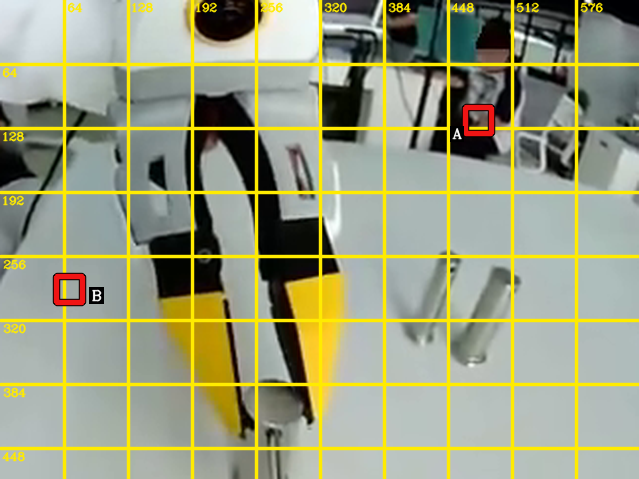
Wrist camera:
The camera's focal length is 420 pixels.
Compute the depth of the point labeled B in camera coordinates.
24.6cm
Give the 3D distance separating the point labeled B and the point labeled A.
237.8cm
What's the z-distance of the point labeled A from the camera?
222.6cm
